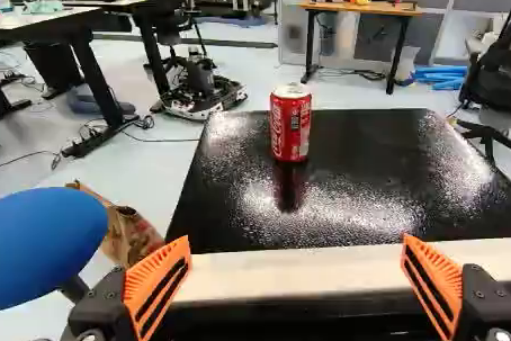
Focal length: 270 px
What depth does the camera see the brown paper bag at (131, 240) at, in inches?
~40.9 in
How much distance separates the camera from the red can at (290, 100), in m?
~0.347 m
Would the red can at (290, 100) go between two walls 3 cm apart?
No
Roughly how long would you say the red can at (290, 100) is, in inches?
~4.2 in
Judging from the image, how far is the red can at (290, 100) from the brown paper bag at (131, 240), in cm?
~98.9 cm
